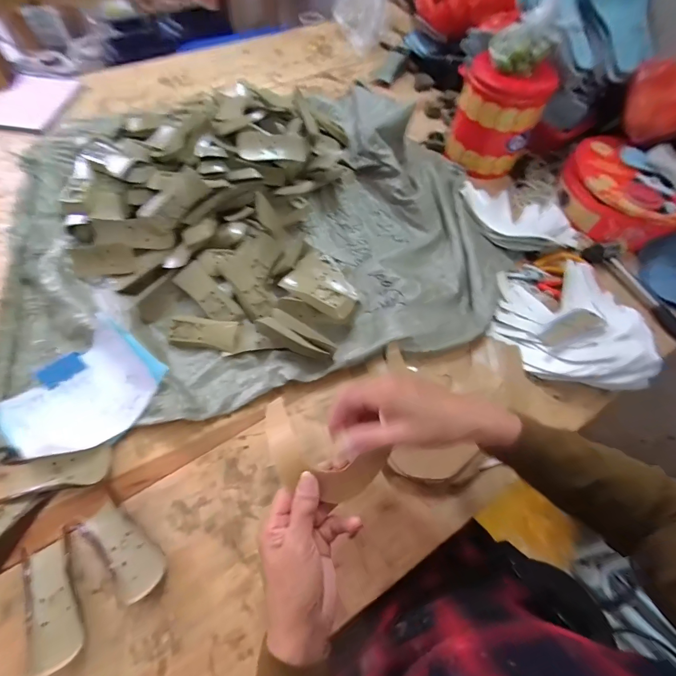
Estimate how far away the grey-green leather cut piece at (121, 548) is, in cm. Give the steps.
Edges: (101, 509), (151, 591)
Physical span ≈ 10.4 cm
Apparent span = √((151 − 101)² + (591 − 509)²) = 96 px
Focal length ≈ 350 px
Depth = focal length × physical span / apparent span = 350 × 10.4 / 96 = 37.9 cm
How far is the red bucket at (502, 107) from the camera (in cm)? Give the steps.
Edges: (546, 60), (481, 180)
Physical span ≈ 26.5 cm
Apparent span = √((546 − 481)² + (180 − 60)²) = 136 px
Depth = focal length × physical span / apparent span = 350 × 26.5 / 136 = 68.2 cm
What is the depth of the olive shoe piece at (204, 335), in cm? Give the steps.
Edges: (170, 328), (237, 338)
Physical span ≈ 9.7 cm
Apparent span = √((237 − 170)² + (338 − 328)²) = 68 px
Depth = focal length × physical span / apparent span = 350 × 9.7 / 68 = 49.9 cm
